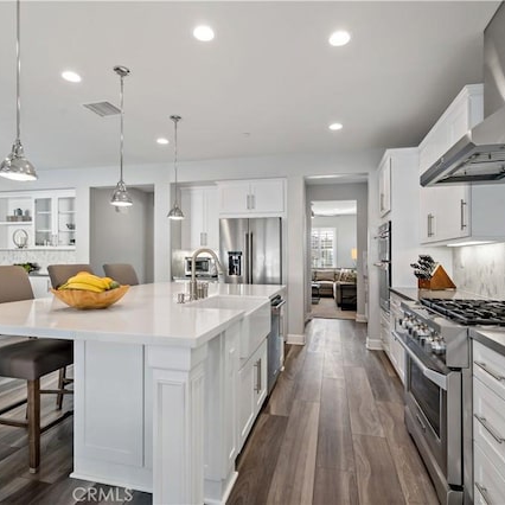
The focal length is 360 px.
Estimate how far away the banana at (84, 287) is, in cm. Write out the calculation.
Edge pixels: (63, 284), (109, 289)
Physical size ≈ 24.0 cm
Size in pixels = √((109 - 63)² + (289 - 284)²) = 46 px
Depth = focal length · physical size / size in pixels = 360 · 24.0 / 46 = 187.8 cm
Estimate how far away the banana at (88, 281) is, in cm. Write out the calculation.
Edge pixels: (68, 279), (113, 284)
Physical size ≈ 23.9 cm
Size in pixels = √((113 - 68)² + (284 - 279)²) = 45 px
Depth = focal length · physical size / size in pixels = 360 · 23.9 / 45 = 191.2 cm
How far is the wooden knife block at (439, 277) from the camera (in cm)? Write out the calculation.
Edge pixels: (417, 286), (456, 286)
Physical size ≈ 35.9 cm
Size in pixels = 456 - 417 = 39 px
Depth = focal length · physical size / size in pixels = 360 · 35.9 / 39 = 331.4 cm
